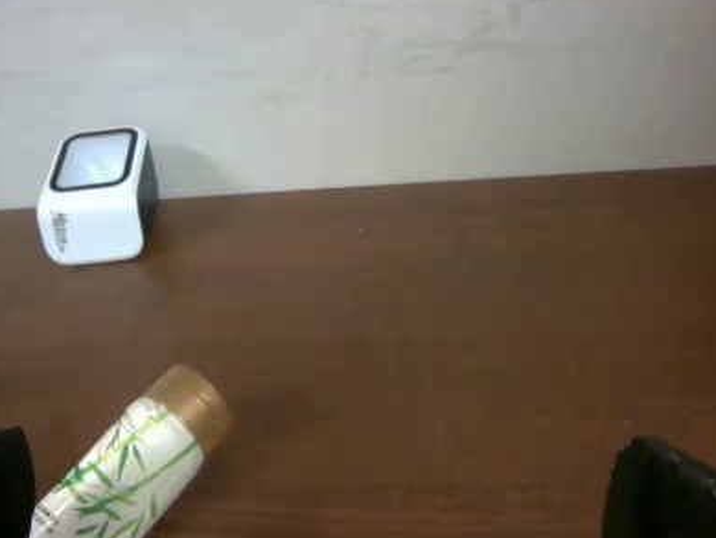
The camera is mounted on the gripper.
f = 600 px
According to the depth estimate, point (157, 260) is 52.2 centimetres from the camera.
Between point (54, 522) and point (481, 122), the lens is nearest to point (54, 522).
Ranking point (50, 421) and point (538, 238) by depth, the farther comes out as point (538, 238).
